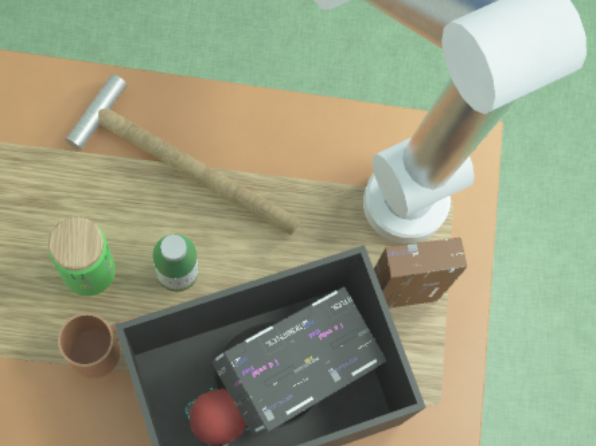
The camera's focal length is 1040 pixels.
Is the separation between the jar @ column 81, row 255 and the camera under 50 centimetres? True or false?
false

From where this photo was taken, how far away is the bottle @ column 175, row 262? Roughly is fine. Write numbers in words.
one hundred twenty-five centimetres

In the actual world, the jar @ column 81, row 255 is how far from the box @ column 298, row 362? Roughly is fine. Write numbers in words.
twenty-eight centimetres

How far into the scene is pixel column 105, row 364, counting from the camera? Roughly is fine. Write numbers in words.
one hundred twenty-five centimetres

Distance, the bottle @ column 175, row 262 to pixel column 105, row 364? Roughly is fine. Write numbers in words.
fifteen centimetres

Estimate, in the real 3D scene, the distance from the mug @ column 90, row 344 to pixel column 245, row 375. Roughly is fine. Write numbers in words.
twenty-six centimetres

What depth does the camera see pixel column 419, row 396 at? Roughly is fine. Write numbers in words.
one hundred sixteen centimetres

